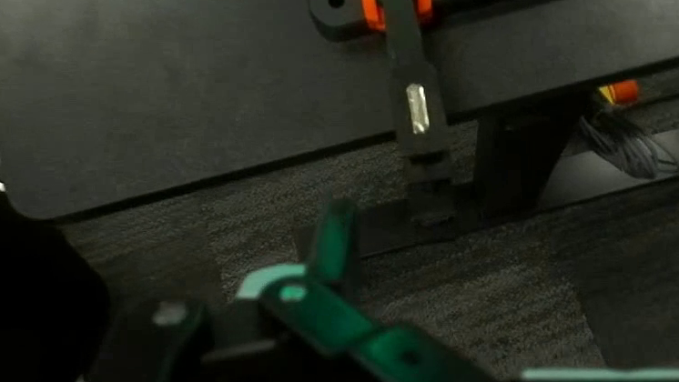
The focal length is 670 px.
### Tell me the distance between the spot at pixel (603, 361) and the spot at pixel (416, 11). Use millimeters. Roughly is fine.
The vector from the spot at pixel (603, 361) to the spot at pixel (416, 11) has a length of 917 millimetres.

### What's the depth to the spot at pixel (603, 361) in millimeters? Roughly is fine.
Relative to the camera, the spot at pixel (603, 361) sits at a depth of 1052 millimetres.

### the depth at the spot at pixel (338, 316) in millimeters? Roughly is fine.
The spot at pixel (338, 316) sits 107 millimetres from the camera.

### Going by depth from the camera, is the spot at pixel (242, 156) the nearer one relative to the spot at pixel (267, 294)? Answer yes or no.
no

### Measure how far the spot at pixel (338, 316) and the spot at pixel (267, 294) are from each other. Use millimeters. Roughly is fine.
The straight-line distance between the spot at pixel (338, 316) and the spot at pixel (267, 294) is 15 millimetres.

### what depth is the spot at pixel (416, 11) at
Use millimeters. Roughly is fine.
The spot at pixel (416, 11) appears at a camera distance of 311 millimetres.

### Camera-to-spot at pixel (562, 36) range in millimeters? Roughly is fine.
The depth at the spot at pixel (562, 36) is 320 millimetres.

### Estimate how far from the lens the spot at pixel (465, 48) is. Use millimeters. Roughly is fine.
From the viewpoint of this photo, the spot at pixel (465, 48) is 327 millimetres away.

